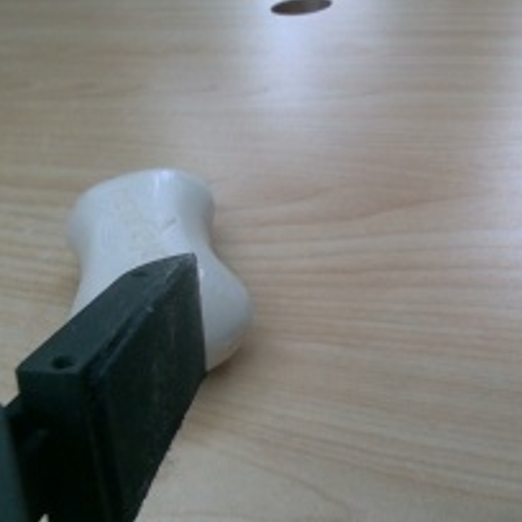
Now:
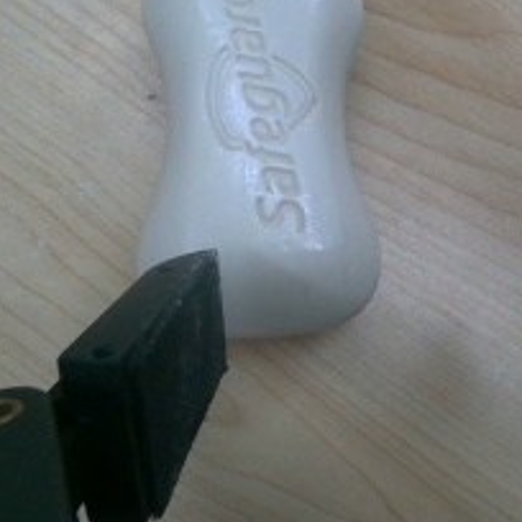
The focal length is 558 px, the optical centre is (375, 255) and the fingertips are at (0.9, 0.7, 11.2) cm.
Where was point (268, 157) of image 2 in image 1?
[147, 252]
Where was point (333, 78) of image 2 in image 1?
[189, 212]
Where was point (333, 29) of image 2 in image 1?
[184, 192]
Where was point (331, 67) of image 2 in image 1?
[186, 208]
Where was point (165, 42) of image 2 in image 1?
[75, 231]
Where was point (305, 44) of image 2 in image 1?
[165, 200]
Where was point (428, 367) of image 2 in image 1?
[329, 381]
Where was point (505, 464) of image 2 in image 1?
[425, 426]
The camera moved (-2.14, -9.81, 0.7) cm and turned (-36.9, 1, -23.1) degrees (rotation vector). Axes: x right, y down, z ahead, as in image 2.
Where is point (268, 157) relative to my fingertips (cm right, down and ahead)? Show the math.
Match in image 1: (147, 252)
Lens distortion: small
Without the rotation = (147, 252) rotated by (36.9, -1, 23.1) degrees = (174, -300)
Shift in y = -300 - 157 = -457 px
Pixels from centre = -300 - 255 = -555 px
Depth = (focal length × move down - pixels from centre × move ahead) / shift = (558 × (-9.81) - (-555) × 0.7) / (-457) = (-5473.98 - (-388.5)) / (-457) = -5085.48 / (-457) = 11.1 cm
Right of the camera = (x - centre x) × depth / focal length = (268 - 375) × 11.1 / 558 = -2.1 cm
Down from the camera = (y - centre y) × depth / focal length = (157 - 255) × 11.1 / 558 = -1.9 cm
Offset = (right, down, depth) - fingertips = (-2.1, -1.9, 11.1) - (0.9, 0.7, 11.2) = (-3.0, -2.6, -0.1) cm
Would closing now pinch that exact spot? no
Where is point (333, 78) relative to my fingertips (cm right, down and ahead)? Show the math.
Match in image 1: (189, 212)
Lens distortion: small
Without the rotation = (189, 212) rotated by (36.9, -1, 23.1) degrees = (241, -344)
Shift in y = -344 - 78 = -422 px
Pixels from centre = -344 - 255 = -599 px
Depth = (focal length × move down - pixels from centre × move ahead) / shift = (558 × (-9.81) - (-599) × 0.7) / (-422) = (-5473.98 - (-419.3)) / (-422) = -5054.68 / (-422) = 12.0 cm
Right of the camera = (x - centre x) × depth / focal length = (333 - 375) × 12.0 / 558 = -0.9 cm
Down from the camera = (y - centre y) × depth / focal length = (78 - 255) × 12.0 / 558 = -3.8 cm
Offset = (right, down, depth) - fingertips = (-0.9, -3.8, 12.0) - (0.9, 0.7, 11.2) = (-1.8, -4.5, 0.8) cm
Would closing now pinch that exact spot? no
